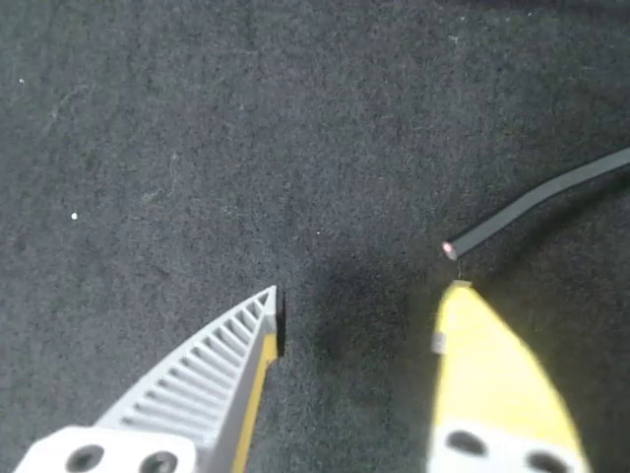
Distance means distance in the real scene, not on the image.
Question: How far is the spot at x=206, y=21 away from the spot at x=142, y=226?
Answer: Approximately 7.1 cm.

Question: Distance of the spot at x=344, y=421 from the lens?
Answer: Approximately 14.2 cm.

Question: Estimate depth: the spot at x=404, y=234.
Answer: Approximately 14.2 cm.

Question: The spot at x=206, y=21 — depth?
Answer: Approximately 14.8 cm.

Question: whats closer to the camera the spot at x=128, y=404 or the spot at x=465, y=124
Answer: The spot at x=128, y=404.

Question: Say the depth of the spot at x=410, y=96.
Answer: Approximately 14.3 cm.

